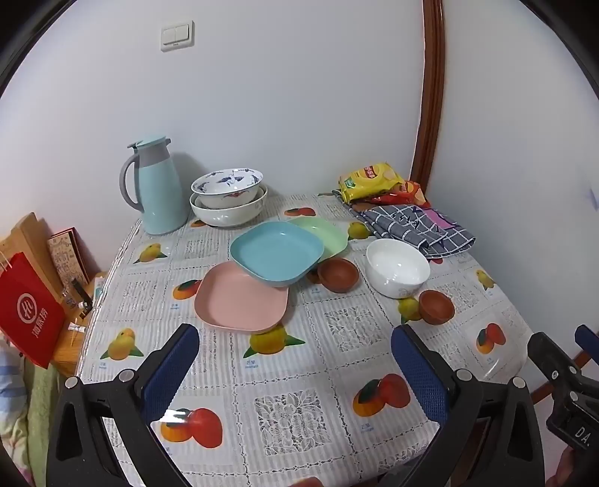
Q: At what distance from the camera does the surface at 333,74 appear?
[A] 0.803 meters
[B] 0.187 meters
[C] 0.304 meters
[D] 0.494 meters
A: D
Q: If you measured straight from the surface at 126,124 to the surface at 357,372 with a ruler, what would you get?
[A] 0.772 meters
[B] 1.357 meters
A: A
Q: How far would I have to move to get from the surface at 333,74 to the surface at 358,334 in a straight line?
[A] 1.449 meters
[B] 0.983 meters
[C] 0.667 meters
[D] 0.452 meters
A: C
